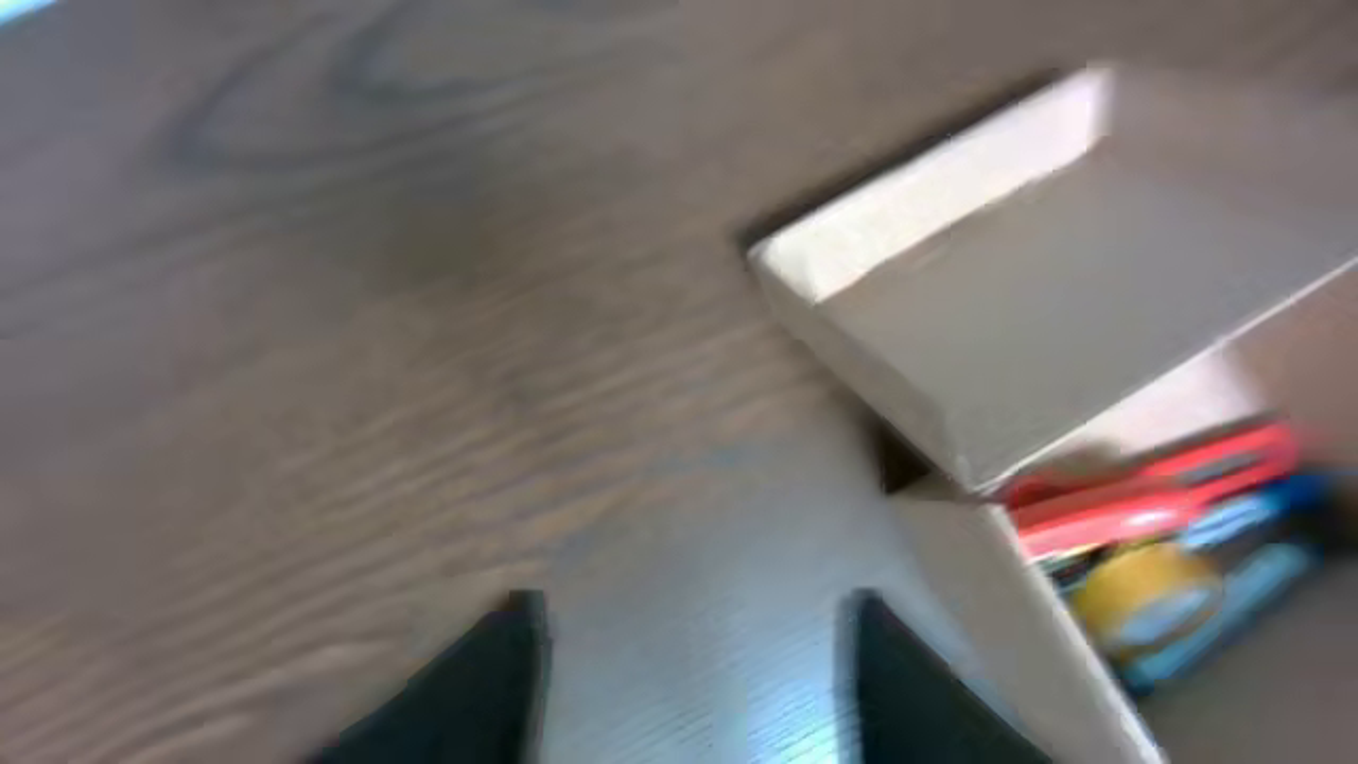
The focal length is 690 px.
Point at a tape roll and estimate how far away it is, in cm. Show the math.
Position in the image: (1148, 597)
Edge pixels: (1120, 553), (1177, 638)
Size in the image = √((1177 − 1120)² + (638 − 553)²) = 102 px
Real size ≈ 4.5 cm
Distance from the camera = focal length × real size / size in the image = 690 × 4.5 / 102 = 30.4 cm
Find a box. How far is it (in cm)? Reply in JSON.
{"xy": [1034, 287], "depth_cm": 28.2}
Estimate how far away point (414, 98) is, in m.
0.341
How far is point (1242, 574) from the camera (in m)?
0.315
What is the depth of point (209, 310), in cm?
32.1
